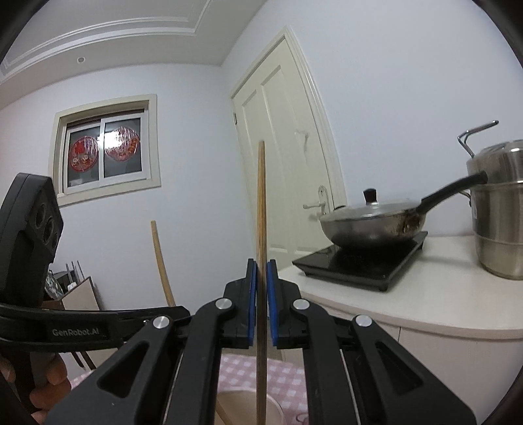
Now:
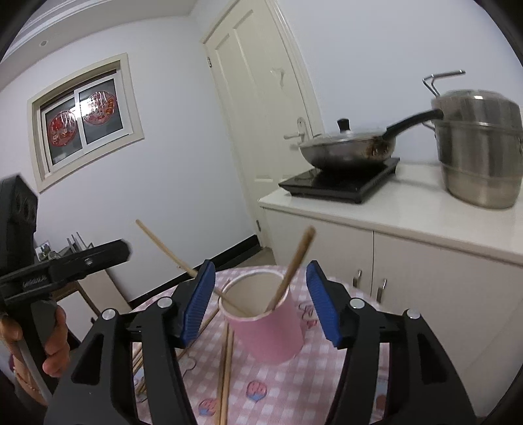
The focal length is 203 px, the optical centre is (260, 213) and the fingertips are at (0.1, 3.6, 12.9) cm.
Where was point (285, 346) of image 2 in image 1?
out of view
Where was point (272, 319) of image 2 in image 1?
out of view
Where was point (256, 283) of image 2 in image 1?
[241, 403]
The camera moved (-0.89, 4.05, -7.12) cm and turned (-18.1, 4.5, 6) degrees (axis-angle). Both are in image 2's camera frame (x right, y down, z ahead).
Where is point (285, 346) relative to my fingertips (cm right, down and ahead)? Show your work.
Match in image 1: out of view, so can't triangulate
Depth by eye ≈ 20.1 cm
Right of the camera ≈ 2.9 cm
Down from the camera ≈ 15.7 cm
Offset = (right, down, depth) − fingertips = (2.9, 15.7, 20.1) − (0.1, 3.6, 12.9) = (2.8, 12.1, 7.2) cm
Would closing now pinch that exact spot? no
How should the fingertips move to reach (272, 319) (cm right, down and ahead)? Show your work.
Match in image 1: out of view, so can't triangulate
Depth by eye ≈ 17.9 cm
Right of the camera ≈ 1.1 cm
Down from the camera ≈ 10.3 cm
Offset = (right, down, depth) − fingertips = (1.1, 10.3, 17.9) − (0.1, 3.6, 12.9) = (1.0, 6.7, 5.0) cm
Would closing now pinch that exact spot? no
